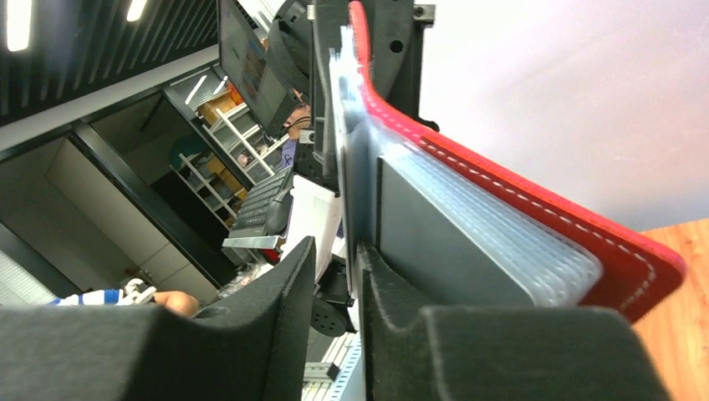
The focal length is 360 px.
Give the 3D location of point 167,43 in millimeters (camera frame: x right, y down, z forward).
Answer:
(-1965, -1655, 3816)

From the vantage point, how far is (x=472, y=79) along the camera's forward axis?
1.908ft

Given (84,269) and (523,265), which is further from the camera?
(84,269)

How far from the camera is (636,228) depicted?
0.590 meters

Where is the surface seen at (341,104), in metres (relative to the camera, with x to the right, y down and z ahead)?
(-0.003, -0.029, 0.111)

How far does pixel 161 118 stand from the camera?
413.6 centimetres

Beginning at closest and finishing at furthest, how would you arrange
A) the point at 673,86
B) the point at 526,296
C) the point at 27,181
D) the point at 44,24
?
the point at 526,296 → the point at 673,86 → the point at 44,24 → the point at 27,181

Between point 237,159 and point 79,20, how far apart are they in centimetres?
194.1

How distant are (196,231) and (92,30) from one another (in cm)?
214.8

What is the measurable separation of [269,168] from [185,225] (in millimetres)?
1116

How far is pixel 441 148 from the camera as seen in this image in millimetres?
93

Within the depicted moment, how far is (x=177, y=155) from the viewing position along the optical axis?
13.906 ft

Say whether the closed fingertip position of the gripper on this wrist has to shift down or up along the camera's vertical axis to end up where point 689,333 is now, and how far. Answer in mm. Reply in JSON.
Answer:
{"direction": "down", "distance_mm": 134}

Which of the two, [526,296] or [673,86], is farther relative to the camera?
[673,86]

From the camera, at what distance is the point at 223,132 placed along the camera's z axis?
4146 millimetres

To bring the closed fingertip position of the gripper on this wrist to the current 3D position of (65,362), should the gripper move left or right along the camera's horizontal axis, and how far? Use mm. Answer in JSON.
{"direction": "left", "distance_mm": 18}

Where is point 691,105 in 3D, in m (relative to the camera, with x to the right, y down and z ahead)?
(0.449, -0.123, 0.471)

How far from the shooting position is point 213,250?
13.388 ft

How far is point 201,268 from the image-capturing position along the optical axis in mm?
3804

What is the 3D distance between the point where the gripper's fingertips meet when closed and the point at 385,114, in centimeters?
6.4

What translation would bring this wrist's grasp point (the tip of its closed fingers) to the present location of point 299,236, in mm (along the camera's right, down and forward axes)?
(-56, 26, 283)

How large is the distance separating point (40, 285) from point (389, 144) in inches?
150.53

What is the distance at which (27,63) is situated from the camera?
2.644 metres

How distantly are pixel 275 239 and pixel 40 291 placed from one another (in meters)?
3.378

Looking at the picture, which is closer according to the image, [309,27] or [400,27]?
[400,27]

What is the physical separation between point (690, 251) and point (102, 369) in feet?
2.161

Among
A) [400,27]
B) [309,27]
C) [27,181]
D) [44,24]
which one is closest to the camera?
[400,27]
